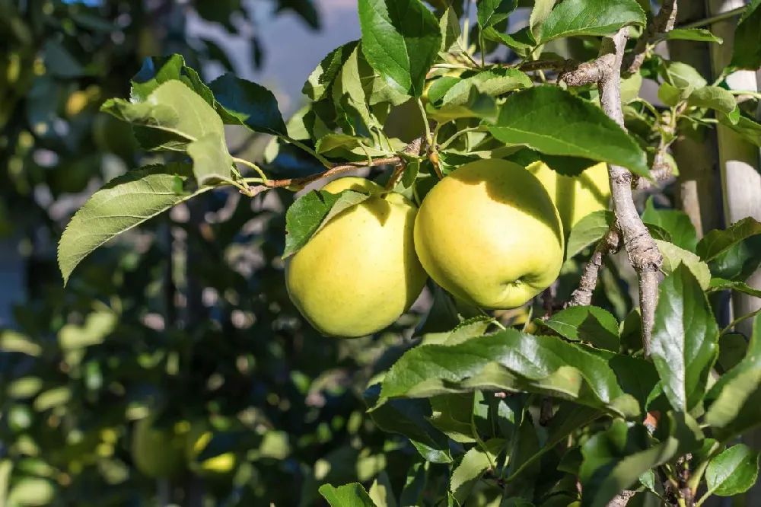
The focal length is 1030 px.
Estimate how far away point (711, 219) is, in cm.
63.5
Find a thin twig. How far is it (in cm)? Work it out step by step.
Location: (595, 266)
Edges: (575, 305), (616, 226)
Size in pixels = √((616 - 575)² + (305 - 226)²) = 89 px
Real size ≈ 4.5 cm
Distance from the camera = focal length × real size / size in pixels = 1030 × 4.5 / 89 = 52.1 cm
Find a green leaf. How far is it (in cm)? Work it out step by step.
Location: (510, 371)
Edges: (393, 366), (638, 403)
Size in pixels = √((638 - 393)² + (403 - 366)²) = 248 px
Real size ≈ 10.6 cm
Distance from the camera = focal length × real size / size in pixels = 1030 × 10.6 / 248 = 44.0 cm
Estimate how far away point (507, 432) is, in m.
0.553
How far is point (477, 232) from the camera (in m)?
0.488
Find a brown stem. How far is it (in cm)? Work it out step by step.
Location: (623, 179)
Edges: (605, 39), (648, 357)
Size in pixels = √((648 - 605)² + (357 - 39)²) = 321 px
Real size ≈ 14.7 cm
Distance from the camera = focal length × real size / size in pixels = 1030 × 14.7 / 321 = 47.2 cm
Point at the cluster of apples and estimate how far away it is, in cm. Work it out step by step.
Location: (440, 243)
Edges: (288, 289), (607, 196)
Size in pixels = √((607 - 288)² + (289 - 196)²) = 332 px
Real size ≈ 16.9 cm
Distance from the camera = focal length × real size / size in pixels = 1030 × 16.9 / 332 = 52.4 cm
